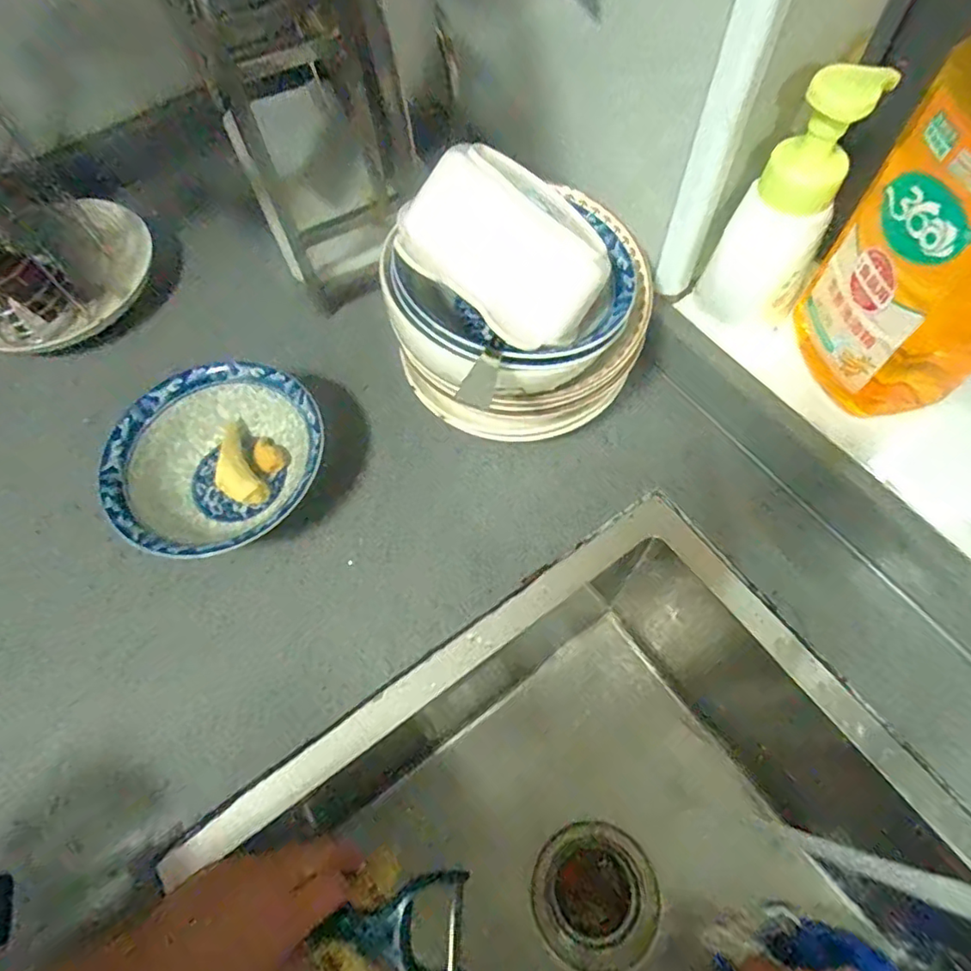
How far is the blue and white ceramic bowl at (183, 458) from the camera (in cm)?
43.8
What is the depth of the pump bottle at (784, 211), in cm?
38.2
